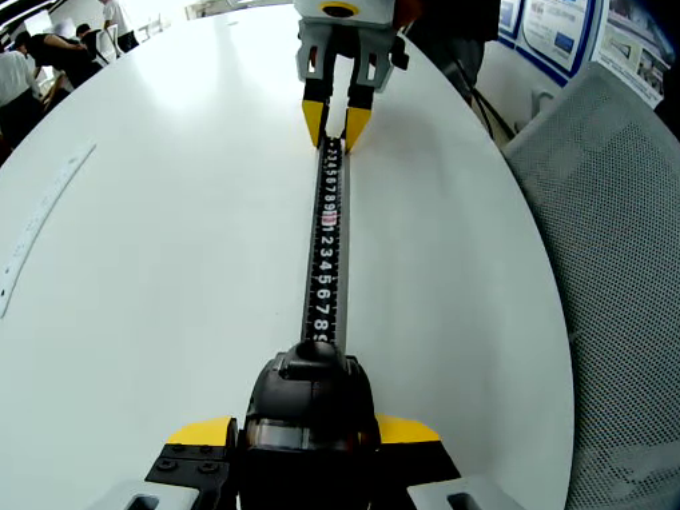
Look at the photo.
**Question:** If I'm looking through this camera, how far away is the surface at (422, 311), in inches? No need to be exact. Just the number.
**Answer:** 7

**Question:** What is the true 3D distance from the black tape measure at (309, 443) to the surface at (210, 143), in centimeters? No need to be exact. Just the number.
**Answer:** 31

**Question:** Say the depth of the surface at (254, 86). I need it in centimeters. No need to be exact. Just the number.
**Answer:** 37

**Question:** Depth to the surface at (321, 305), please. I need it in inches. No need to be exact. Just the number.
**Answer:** 7

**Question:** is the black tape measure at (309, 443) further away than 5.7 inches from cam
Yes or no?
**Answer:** No.

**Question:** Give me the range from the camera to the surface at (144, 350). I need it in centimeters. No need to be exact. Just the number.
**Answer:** 16

